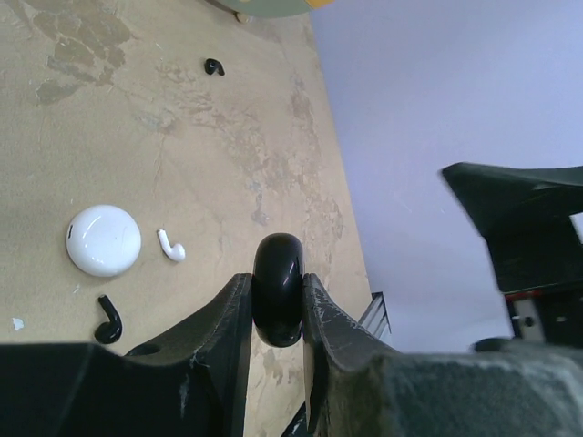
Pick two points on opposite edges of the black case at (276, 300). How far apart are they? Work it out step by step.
Real size ≈ 4.6 cm
Edges: (275, 346), (279, 233)
Size in pixels = √((279 - 275)² + (346 - 233)²) = 113 px
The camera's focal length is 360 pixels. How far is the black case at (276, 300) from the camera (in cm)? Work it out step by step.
Depth = focal length × real size / size in pixels = 360 × 4.6 / 113 = 14.7 cm
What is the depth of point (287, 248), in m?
0.14
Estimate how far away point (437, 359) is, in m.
0.03
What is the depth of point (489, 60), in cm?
62.2
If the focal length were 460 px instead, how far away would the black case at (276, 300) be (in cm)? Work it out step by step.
Depth = focal length × real size / size in pixels = 460 × 4.6 / 113 = 18.7 cm
